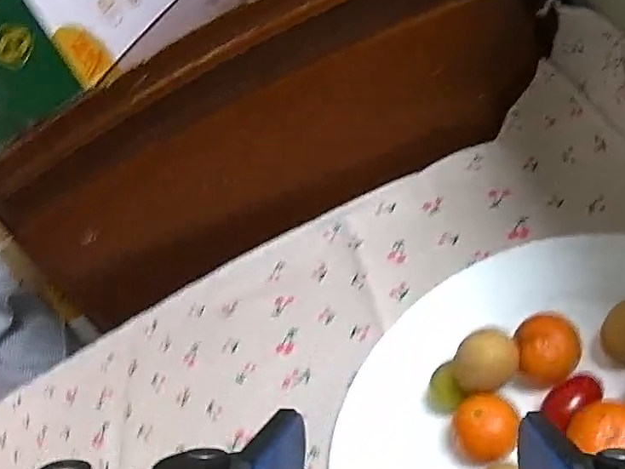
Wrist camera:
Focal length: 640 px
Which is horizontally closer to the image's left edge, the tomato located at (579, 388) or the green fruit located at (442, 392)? the green fruit
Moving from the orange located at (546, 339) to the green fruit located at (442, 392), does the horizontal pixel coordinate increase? no
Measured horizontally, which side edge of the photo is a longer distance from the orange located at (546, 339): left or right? left
